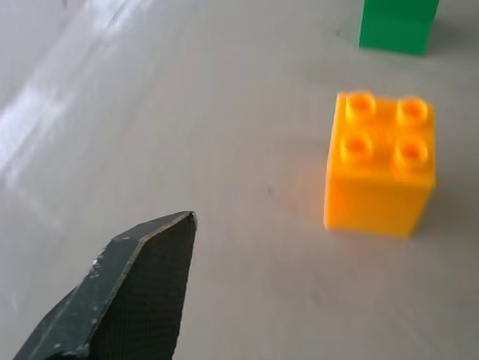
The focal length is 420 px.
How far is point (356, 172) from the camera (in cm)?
12.1
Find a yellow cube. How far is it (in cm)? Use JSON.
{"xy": [379, 177], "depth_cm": 12.0}
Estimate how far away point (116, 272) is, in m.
0.07
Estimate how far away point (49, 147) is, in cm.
17.0
